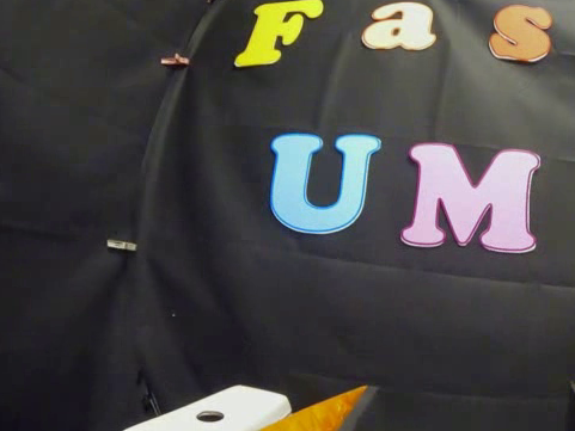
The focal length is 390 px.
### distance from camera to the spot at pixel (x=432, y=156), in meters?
0.982m

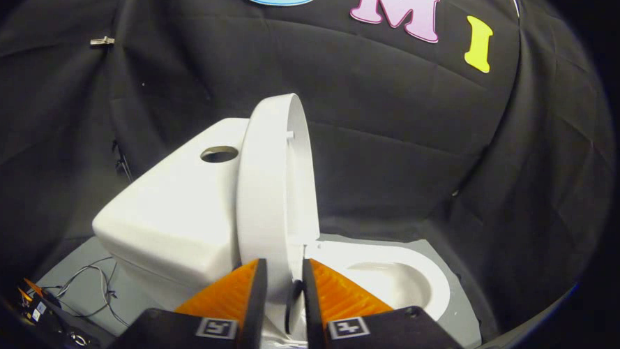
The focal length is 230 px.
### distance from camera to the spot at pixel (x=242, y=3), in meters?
0.541m

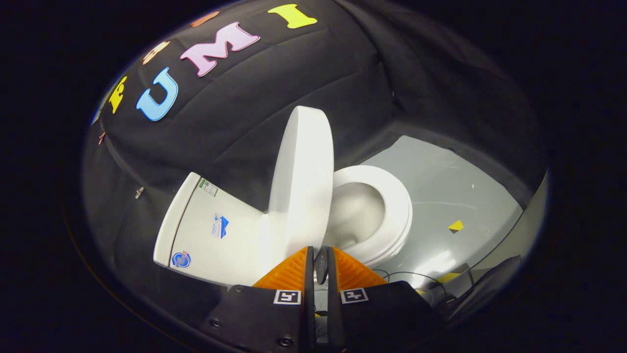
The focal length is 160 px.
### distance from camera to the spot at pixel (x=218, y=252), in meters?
0.319m

